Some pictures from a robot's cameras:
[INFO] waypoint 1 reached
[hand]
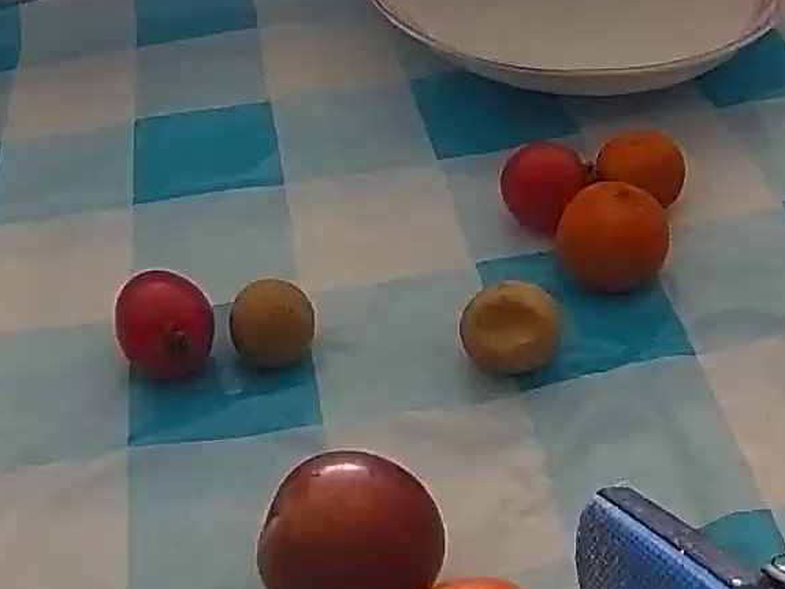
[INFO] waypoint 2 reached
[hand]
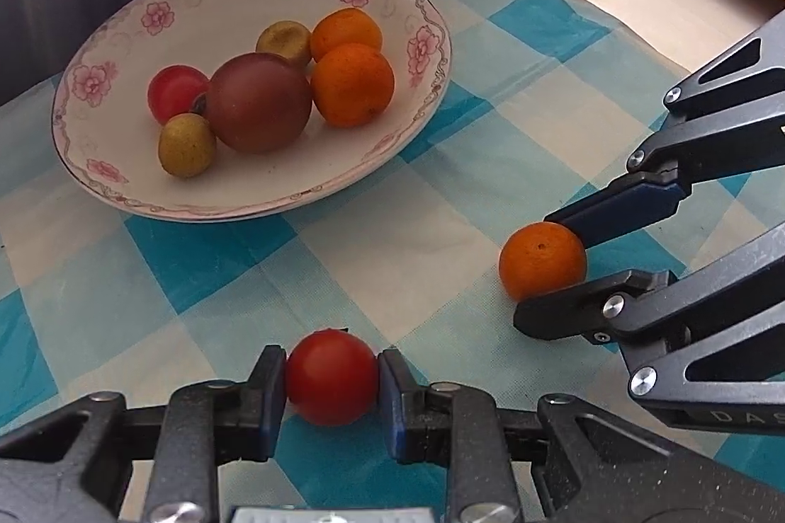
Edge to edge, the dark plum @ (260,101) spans 4.1 centimetres.
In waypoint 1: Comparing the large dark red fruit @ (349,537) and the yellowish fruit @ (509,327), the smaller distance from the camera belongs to the large dark red fruit.
